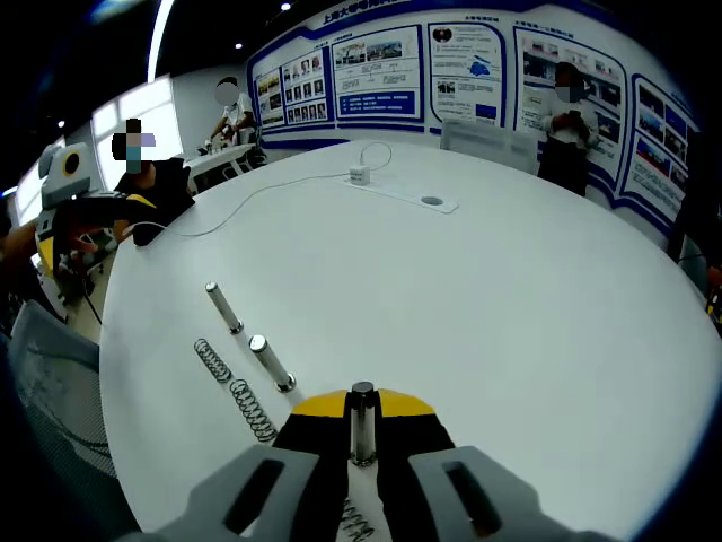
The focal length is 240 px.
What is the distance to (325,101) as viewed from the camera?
2.346 meters

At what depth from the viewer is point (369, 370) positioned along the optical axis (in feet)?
0.568

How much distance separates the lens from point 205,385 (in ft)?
0.518

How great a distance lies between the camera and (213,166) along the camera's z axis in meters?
1.638

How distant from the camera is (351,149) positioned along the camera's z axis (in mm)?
863

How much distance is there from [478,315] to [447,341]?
0.046 m

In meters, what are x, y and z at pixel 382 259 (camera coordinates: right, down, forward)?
(0.021, -0.024, 0.280)

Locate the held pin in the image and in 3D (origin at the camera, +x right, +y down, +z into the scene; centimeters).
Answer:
(361, 421), at (-0.2, 7.4, 10.8)

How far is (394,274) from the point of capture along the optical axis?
0.258 meters

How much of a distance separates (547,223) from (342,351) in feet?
1.469

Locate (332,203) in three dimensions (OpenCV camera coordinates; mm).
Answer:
(-60, -138, 417)

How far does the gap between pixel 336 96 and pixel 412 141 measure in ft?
3.812

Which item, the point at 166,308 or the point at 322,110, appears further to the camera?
the point at 322,110

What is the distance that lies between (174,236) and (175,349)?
1.149 ft

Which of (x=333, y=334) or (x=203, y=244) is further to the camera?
(x=203, y=244)

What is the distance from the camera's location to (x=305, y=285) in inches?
9.94

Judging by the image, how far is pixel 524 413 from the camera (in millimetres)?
129

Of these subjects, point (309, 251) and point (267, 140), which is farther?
point (267, 140)
